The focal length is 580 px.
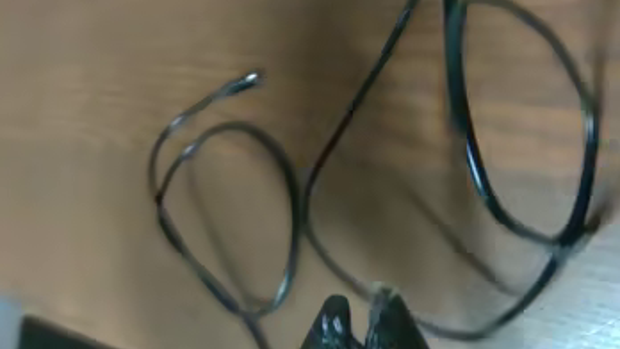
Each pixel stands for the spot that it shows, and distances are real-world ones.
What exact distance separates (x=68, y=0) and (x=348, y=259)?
457mm

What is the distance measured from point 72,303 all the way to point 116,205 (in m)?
0.16

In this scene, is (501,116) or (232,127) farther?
(232,127)

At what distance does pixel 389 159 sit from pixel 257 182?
11.7 centimetres

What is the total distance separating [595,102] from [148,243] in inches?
15.47

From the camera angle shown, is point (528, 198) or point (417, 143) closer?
point (528, 198)

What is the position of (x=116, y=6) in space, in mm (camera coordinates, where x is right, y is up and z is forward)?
(-178, 156, 537)

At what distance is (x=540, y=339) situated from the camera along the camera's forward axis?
0.841 feet

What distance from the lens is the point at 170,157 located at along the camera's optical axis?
480 millimetres

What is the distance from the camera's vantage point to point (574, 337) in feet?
0.80

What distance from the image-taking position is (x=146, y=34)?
50.1 cm

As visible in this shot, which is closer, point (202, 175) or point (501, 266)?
point (501, 266)

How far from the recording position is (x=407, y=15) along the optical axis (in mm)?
299

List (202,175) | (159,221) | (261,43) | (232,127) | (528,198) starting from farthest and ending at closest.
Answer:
1. (159,221)
2. (202,175)
3. (232,127)
4. (261,43)
5. (528,198)

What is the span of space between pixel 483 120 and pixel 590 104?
0.166 ft

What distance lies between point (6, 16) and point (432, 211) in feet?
2.28

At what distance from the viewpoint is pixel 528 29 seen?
250mm

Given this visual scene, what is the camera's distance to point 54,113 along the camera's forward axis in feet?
2.16

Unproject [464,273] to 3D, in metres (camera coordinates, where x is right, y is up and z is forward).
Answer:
(0.076, -0.048, 0.283)

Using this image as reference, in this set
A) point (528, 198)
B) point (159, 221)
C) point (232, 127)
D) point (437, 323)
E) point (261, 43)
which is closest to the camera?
point (528, 198)

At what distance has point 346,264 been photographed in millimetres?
342

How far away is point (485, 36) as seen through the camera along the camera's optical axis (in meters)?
0.27

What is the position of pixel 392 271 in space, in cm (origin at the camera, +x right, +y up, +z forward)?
(4.6, -5.3, 31.7)
